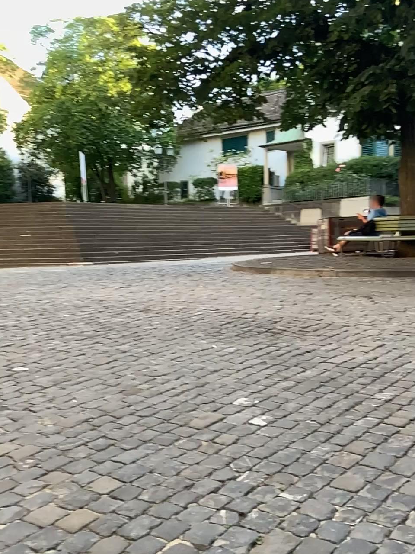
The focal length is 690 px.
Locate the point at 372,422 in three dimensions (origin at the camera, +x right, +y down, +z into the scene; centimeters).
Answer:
(91, 81, 380)

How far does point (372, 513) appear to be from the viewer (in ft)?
8.96

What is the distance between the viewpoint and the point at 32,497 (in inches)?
116

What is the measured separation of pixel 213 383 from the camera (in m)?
4.63

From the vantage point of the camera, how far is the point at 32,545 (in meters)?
2.55

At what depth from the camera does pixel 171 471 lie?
126 inches

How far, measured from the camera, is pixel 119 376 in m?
4.85

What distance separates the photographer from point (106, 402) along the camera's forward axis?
14.0 feet

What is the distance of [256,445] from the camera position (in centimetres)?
351

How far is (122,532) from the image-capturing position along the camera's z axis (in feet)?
8.62
